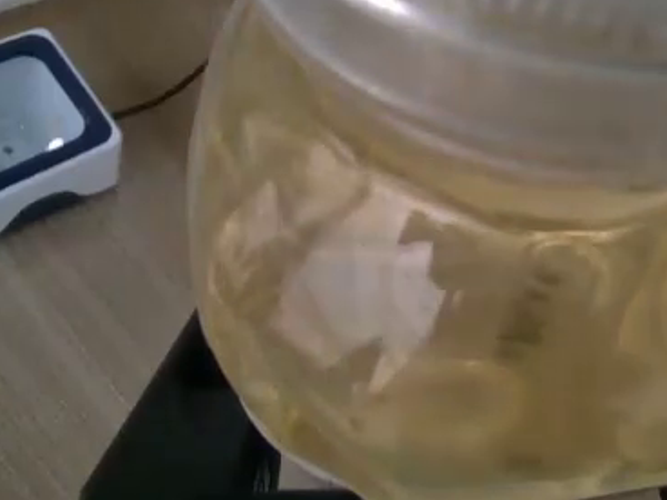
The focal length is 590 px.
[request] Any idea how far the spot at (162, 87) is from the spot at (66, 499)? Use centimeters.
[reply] About 30.5 centimeters
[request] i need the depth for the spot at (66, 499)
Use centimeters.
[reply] About 36.1 centimeters
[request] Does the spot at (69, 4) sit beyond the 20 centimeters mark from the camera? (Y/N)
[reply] Y
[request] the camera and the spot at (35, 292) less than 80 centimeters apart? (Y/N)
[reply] Y
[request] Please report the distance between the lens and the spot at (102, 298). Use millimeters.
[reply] About 413 millimeters
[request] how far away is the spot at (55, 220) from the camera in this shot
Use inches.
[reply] About 16.5 inches
